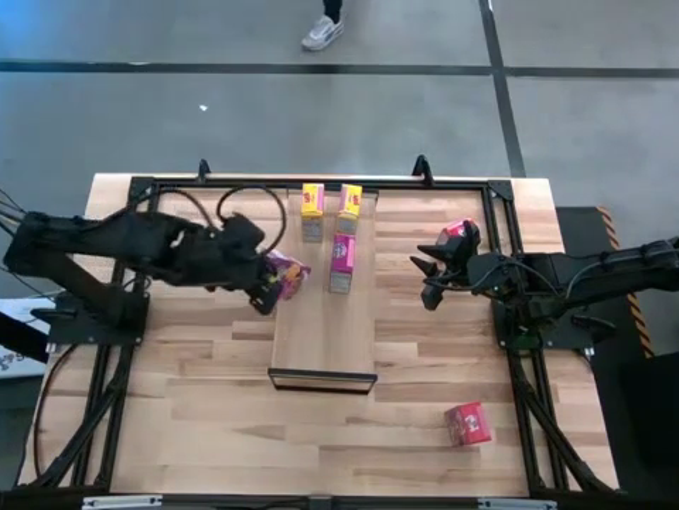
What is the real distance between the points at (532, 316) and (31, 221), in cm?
88.5
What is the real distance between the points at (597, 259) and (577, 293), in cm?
14.7
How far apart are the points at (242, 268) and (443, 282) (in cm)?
42.9
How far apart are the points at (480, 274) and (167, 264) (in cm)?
48.1
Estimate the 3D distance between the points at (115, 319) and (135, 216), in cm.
42.1
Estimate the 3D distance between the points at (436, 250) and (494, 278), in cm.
18.2
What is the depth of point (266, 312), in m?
0.66
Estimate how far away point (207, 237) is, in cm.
73.0
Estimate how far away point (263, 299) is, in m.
0.66
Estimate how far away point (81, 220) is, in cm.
59.8
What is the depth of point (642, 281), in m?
0.80
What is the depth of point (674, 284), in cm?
74.3
